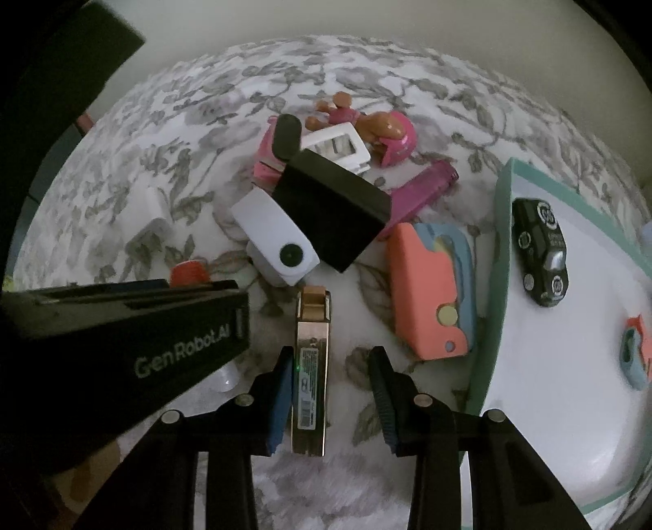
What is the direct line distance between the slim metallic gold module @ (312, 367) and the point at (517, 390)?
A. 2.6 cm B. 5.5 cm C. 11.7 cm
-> C
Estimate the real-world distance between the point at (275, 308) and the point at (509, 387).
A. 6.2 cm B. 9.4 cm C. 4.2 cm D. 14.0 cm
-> D
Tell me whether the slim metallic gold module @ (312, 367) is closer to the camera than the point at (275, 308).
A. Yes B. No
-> A
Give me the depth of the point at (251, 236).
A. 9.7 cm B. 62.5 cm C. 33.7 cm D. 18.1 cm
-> A
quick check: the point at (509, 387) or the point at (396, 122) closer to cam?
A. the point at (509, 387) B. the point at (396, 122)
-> A
